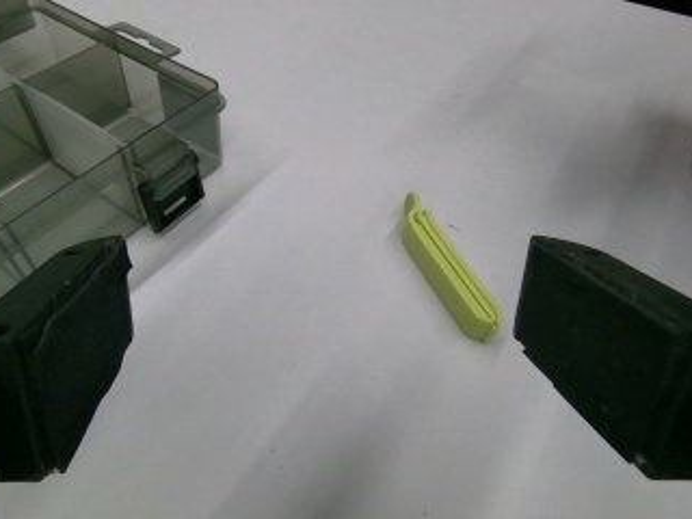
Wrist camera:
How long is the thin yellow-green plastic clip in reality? 5.8 centimeters.
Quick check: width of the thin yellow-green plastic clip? 1.5 centimeters.
